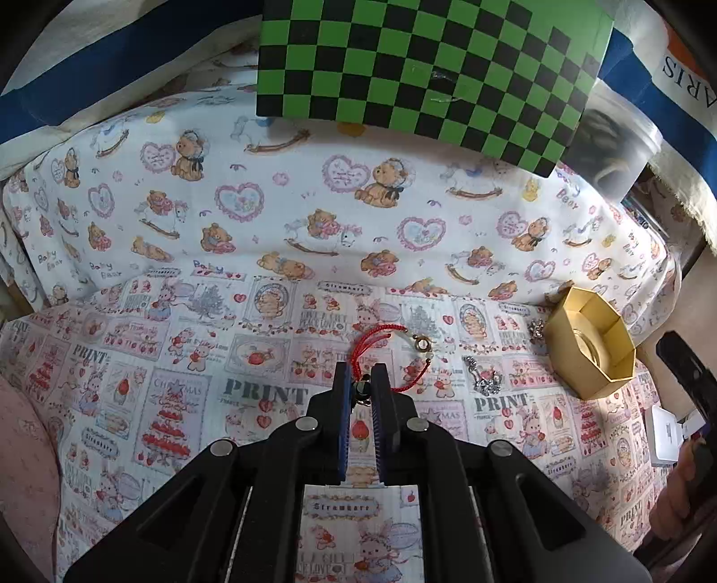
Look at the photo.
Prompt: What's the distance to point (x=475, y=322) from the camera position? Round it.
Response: 23 cm

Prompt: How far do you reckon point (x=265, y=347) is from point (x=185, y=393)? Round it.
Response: 7 cm

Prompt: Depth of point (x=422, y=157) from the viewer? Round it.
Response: 15 cm

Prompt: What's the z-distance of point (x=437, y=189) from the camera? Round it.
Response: 16 cm

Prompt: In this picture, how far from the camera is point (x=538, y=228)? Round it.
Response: 18 cm

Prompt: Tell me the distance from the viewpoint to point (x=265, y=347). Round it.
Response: 18 cm

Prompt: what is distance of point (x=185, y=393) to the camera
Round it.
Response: 15 cm

